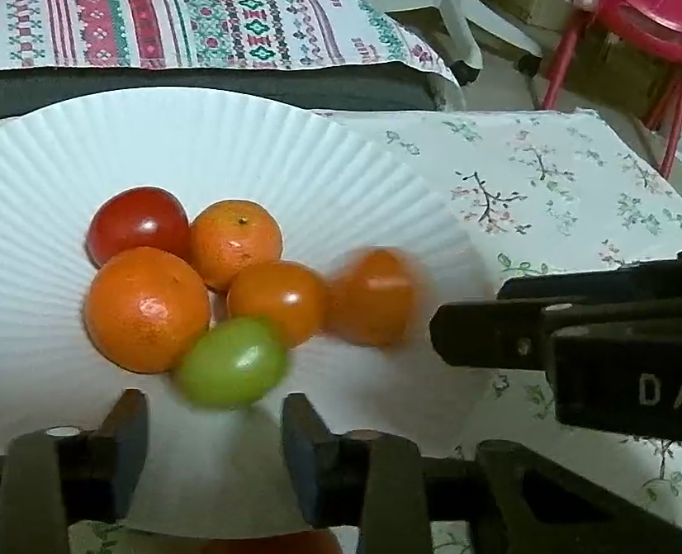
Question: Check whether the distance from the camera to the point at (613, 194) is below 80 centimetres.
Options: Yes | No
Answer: Yes

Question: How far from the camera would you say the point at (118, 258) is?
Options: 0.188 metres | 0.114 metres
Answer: 0.188 metres

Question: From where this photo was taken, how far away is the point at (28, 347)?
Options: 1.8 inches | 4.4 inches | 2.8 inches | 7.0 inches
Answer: 7.0 inches

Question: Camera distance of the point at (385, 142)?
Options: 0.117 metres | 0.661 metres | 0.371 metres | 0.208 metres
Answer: 0.371 metres

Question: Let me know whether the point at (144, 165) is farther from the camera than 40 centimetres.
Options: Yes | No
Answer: No

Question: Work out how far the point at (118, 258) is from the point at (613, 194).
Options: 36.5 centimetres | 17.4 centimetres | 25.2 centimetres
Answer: 36.5 centimetres

